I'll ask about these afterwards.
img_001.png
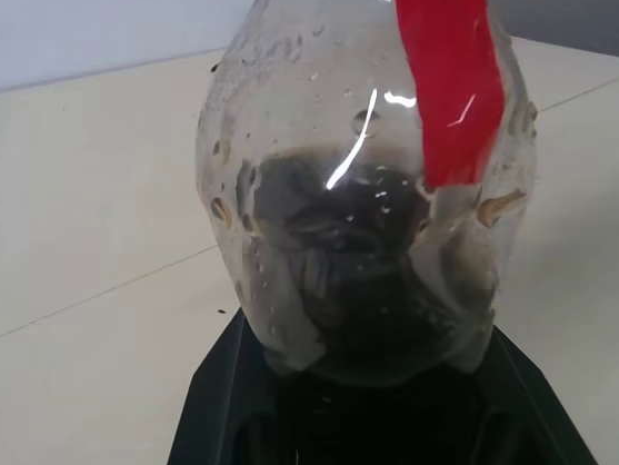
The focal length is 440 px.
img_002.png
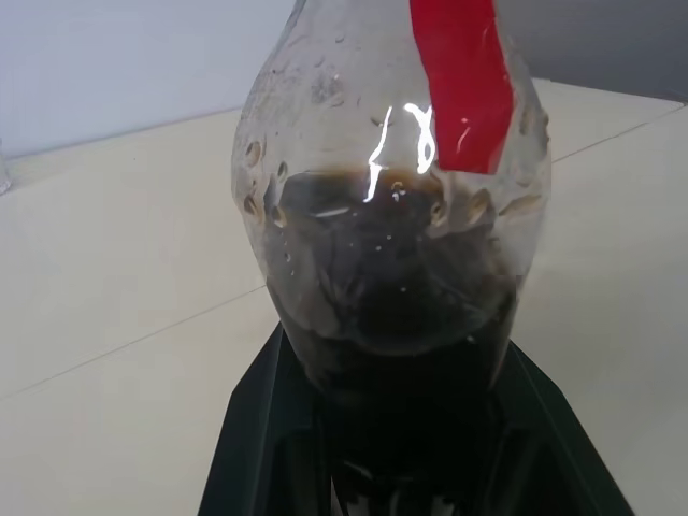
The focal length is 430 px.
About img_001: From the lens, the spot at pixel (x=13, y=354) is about 18.4 centimeters away.
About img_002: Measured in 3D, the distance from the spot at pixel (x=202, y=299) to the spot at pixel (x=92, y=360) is 6.0 centimeters.
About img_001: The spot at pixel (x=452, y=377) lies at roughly 6.5 centimeters from the camera.
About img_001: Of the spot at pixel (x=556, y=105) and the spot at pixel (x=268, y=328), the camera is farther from the spot at pixel (x=556, y=105).
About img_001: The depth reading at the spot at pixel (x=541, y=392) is 6.5 centimeters.
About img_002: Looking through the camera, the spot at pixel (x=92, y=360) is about 20.2 centimeters away.
